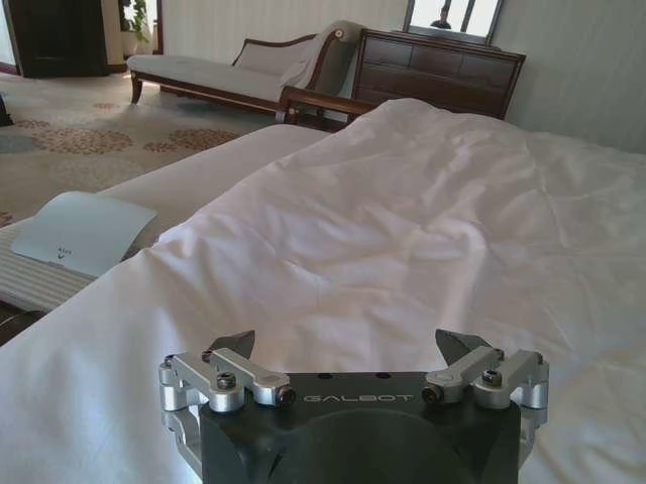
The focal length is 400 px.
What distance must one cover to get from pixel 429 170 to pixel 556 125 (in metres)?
2.992

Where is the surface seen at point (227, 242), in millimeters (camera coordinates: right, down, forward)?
(-95, -4, 388)

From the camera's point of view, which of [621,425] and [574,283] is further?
[574,283]

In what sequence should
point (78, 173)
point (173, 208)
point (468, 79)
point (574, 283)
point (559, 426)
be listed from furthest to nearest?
point (468, 79), point (78, 173), point (173, 208), point (574, 283), point (559, 426)

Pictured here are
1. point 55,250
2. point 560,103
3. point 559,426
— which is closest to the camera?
point 559,426

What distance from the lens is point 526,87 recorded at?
3.114 m

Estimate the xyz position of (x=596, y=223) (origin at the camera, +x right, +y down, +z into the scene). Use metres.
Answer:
(0.456, -0.040, 0.665)

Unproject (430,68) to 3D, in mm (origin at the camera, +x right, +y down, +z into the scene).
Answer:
(755, -1282, 2836)

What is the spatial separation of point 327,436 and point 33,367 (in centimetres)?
21.5

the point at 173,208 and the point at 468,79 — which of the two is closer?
the point at 173,208

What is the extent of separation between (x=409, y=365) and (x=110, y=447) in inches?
8.62

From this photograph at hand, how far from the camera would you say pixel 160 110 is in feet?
10.821

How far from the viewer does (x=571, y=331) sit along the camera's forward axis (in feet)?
1.295

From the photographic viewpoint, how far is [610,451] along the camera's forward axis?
28.8 cm

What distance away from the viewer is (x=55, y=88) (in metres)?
3.450

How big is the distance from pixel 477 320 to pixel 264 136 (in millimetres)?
1281

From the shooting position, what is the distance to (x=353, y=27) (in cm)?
279.3

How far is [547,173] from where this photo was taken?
886 millimetres

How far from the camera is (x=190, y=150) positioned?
8.365ft

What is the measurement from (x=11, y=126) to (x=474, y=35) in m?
3.301

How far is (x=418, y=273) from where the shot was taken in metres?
0.434

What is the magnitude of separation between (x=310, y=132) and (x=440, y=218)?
45.46 inches

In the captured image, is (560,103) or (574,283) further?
(560,103)
